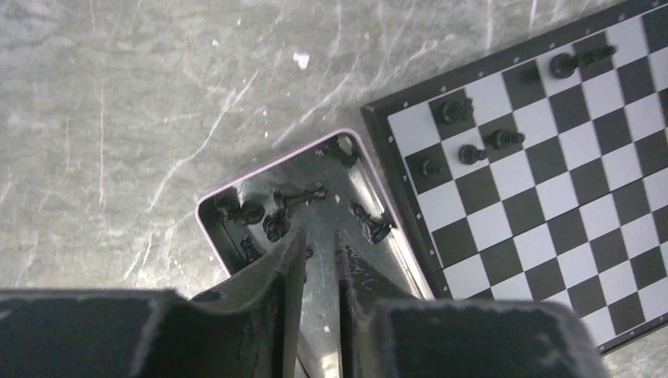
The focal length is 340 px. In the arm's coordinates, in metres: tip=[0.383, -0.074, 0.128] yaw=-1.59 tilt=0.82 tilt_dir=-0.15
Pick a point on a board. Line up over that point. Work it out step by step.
Board: at (536, 224)
Going straight down, the gripper lands at: (305, 203)
Error right in the picture ≈ 0.189 m
Error up in the picture ≈ -0.017 m
Picture right, in the arm's axes = (cos(yaw), sin(yaw)) = (cos(-1.59), sin(-1.59)) = (-0.019, -1.000)
Picture up, in the arm's axes = (-sin(yaw), cos(yaw)) = (1.000, -0.019)
Move = error right × picture right + error up × picture up = 0.189 × (-0.019, -1.000) + (-0.017) × (1.000, -0.019) = (-0.021, -0.189) m
Target = tip + move = (0.383, -0.074) + (-0.021, -0.189) = (0.362, -0.263) m
Distance to move = √((-0.021)² + (-0.189)²) = 0.190 m
Lined up before moving (within 0.02 m)? 0.190 ≥ 0.02, so no
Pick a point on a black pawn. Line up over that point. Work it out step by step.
Black pawn: at (472, 155)
Going straight down, the gripper lands at: (305, 203)
Error right in the picture ≈ 0.122 m
Error up in the picture ≈ 0.037 m
Picture right, in the arm's axes = (cos(yaw), sin(yaw)) = (cos(-1.59), sin(-1.59)) = (-0.019, -1.000)
Picture up, in the arm's axes = (-sin(yaw), cos(yaw)) = (1.000, -0.019)
Move = error right × picture right + error up × picture up = 0.122 × (-0.019, -1.000) + 0.037 × (1.000, -0.019) = (0.035, -0.123) m
Target = tip + move = (0.383, -0.074) + (0.035, -0.123) = (0.418, -0.197) m
Distance to move = √(0.035² + (-0.123)²) = 0.128 m
Lined up before moving (within 0.02 m)? 0.128 ≥ 0.02, so no
